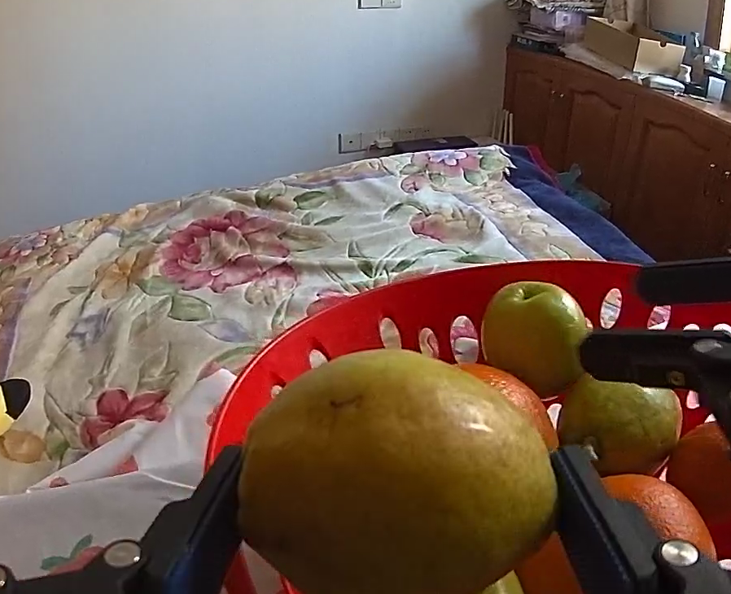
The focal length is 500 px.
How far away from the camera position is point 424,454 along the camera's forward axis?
0.083m

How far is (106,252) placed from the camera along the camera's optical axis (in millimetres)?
975

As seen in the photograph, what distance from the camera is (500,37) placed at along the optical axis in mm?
1877

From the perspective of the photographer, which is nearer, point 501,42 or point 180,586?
point 180,586

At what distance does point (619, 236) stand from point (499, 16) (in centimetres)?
132.2

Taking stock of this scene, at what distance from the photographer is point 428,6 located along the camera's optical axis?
67.94 inches

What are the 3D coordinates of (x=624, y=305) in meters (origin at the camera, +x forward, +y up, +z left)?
(0.233, -0.003, -0.133)

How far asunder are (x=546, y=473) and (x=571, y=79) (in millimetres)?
1876

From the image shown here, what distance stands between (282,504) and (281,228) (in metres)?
0.980

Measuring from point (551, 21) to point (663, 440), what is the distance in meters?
1.952

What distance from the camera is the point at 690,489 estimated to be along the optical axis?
0.154 metres

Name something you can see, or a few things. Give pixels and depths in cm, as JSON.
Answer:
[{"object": "large yellow-green pear", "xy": [394, 499], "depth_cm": 8.0}, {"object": "red perforated basket", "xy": [327, 336], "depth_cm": 20.2}]

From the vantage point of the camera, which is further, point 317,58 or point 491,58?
point 491,58

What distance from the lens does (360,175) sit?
1.214 m

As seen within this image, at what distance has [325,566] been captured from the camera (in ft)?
0.271

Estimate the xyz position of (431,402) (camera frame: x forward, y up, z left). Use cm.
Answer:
(9.0, -1.9, -1.2)

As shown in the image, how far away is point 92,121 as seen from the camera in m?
1.567
